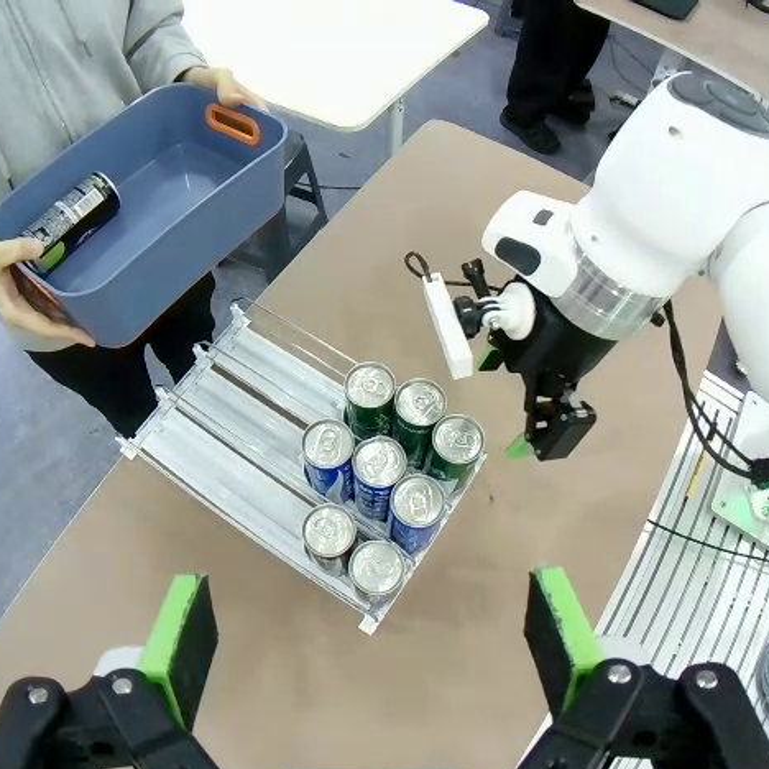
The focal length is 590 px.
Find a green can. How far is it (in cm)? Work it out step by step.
Location: (372, 382)
Opposite edges: (345, 401), (393, 401)
Size in pixels = 393 − 345 = 48 px
Real size ≈ 4.7 cm
Distance = focal length × real size / size in pixels = 590 × 4.7 / 48 = 57.8 cm
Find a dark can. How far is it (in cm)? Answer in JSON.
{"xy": [91, 204], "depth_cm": 56.9}
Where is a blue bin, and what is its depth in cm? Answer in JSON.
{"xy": [193, 165], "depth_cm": 66.5}
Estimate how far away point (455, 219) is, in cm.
87.6
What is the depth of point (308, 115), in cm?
99.5
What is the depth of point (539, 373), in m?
0.426
